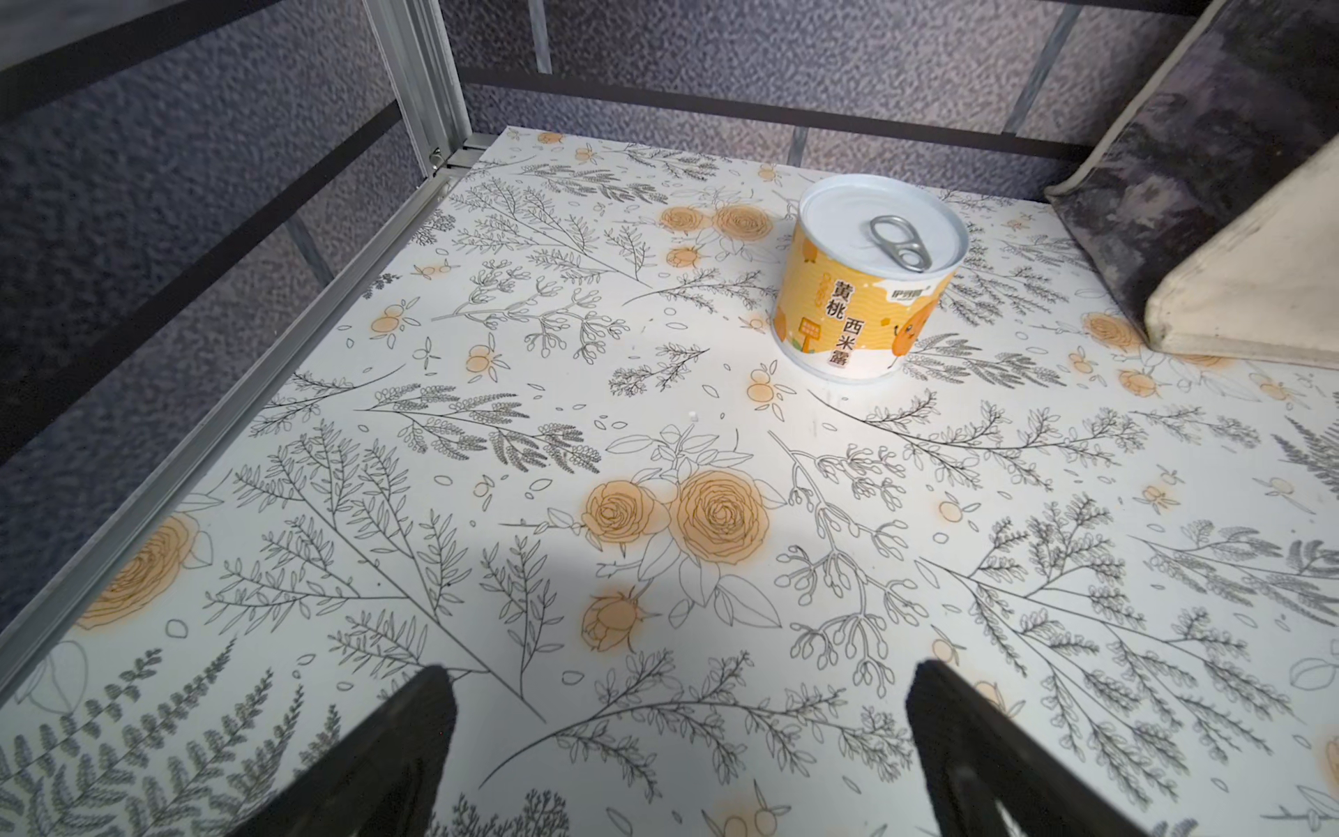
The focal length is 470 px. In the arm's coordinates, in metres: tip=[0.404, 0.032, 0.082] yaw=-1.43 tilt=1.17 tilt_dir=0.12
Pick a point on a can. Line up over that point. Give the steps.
Can: at (866, 284)
Going straight down, the gripper lands at: (667, 735)
Error right in the image ≈ 0.079 m
Error up in the image ≈ 0.142 m
Image right, in the arm's axes = (cos(yaw), sin(yaw)) = (cos(-1.43), sin(-1.43)) = (0.140, -0.990)
Image up, in the arm's axes = (-sin(yaw), cos(yaw)) = (0.990, 0.140)
Move = error right × image right + error up × image up = 0.079 × (0.140, -0.990) + 0.142 × (0.990, 0.140) = (0.152, -0.058) m
Target = tip + move = (0.404, 0.032) + (0.152, -0.058) = (0.556, -0.026) m
Distance to move = √(0.152² + (-0.058)²) = 0.163 m
Lined up before moving (within 0.02 m)? 0.163 ≥ 0.02, so no
